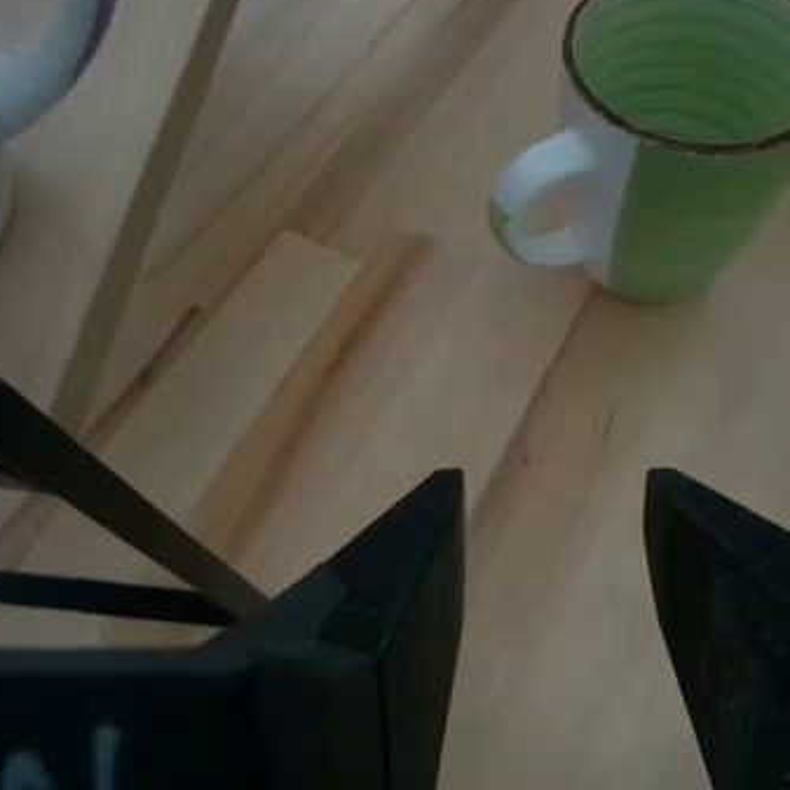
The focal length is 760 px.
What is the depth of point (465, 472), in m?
0.28
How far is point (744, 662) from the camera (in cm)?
7.4
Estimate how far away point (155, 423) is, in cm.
28.9
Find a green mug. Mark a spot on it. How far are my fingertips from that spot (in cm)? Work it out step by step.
Where the fingertips would meet: at (565, 509), depth ≈ 11.0 cm
Green mug: at (702, 120), depth ≈ 28.7 cm
Forward = object depth - fingertip depth = 28.7 - 11.0 = 17.7 cm
Right of the fingertips ≈ 6.8 cm
Down from the fingertips ≈ -11.6 cm
Straight-line distance = √(forward² + right² + down²) = √(17.7² + 6.8² + (-11.6)²) = 22.2 cm
